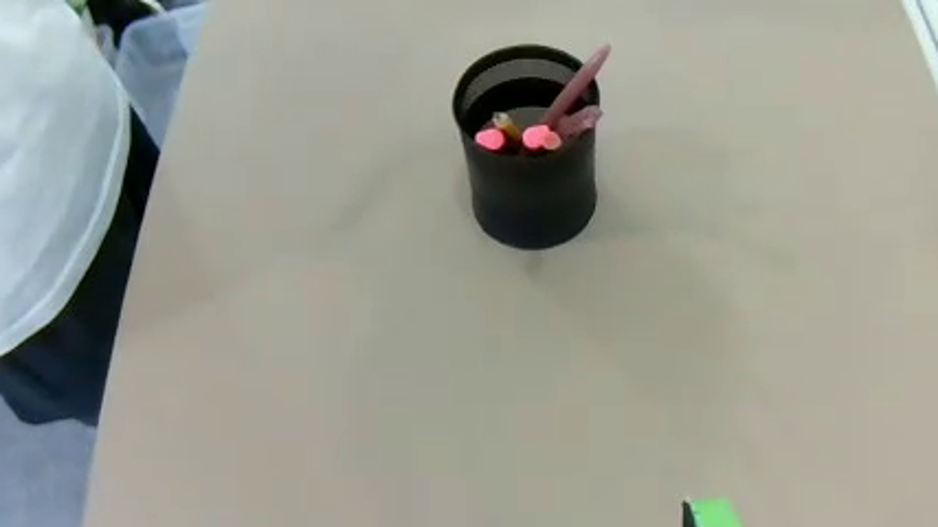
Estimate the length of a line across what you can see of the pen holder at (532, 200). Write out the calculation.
True size ~ 12.6 cm
Opposite edges: (509, 49), (549, 247)
Size in the image = sqrt((549 - 509)**2 + (247 - 49)**2) = 202 px
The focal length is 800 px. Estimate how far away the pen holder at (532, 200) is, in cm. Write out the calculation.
Depth = focal length * true size / size in the image = 800 * 12.6 / 202 = 49.9 cm
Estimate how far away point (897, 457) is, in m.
0.417
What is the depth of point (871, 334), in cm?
45.0
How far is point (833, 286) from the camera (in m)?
0.467
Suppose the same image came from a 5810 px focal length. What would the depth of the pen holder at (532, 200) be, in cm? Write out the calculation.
Depth = focal length * true size / size in the image = 5810 * 12.6 / 202 = 362.4 cm
